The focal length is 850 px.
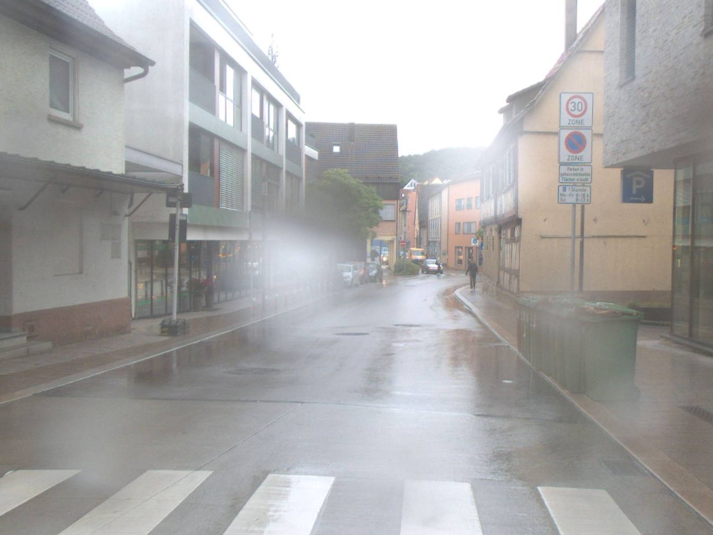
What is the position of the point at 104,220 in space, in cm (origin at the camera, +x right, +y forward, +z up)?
(-530, 1828, 95)

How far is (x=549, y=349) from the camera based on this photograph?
41.6 feet

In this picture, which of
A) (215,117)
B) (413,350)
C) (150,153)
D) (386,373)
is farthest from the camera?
(215,117)

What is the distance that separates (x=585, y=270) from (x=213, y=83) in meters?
14.2

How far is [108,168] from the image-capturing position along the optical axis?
60.8 feet

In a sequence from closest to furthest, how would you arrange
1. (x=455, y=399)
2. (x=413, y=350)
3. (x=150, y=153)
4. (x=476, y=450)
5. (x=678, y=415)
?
(x=476, y=450) < (x=678, y=415) < (x=455, y=399) < (x=413, y=350) < (x=150, y=153)

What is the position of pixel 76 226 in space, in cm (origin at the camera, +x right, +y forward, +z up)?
(-552, 1720, 77)

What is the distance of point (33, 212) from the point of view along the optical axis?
1539 cm

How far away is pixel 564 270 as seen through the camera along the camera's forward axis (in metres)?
29.9

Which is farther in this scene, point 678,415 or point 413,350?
point 413,350

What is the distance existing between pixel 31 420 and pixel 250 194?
19.3 meters

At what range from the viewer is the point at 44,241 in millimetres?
15848

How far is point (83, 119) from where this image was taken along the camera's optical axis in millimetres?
17386

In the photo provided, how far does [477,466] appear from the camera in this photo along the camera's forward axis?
6991mm

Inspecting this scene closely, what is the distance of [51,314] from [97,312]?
1925mm

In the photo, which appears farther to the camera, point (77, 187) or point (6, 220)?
point (77, 187)

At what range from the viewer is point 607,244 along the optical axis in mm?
29716

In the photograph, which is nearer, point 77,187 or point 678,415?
point 678,415

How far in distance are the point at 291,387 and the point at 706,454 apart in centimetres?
550

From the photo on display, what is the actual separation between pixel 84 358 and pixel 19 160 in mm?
3456

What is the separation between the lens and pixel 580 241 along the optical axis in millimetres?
29715

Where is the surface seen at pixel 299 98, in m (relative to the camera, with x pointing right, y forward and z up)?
(-3.19, 48.22, 9.06)

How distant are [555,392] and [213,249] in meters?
23.5
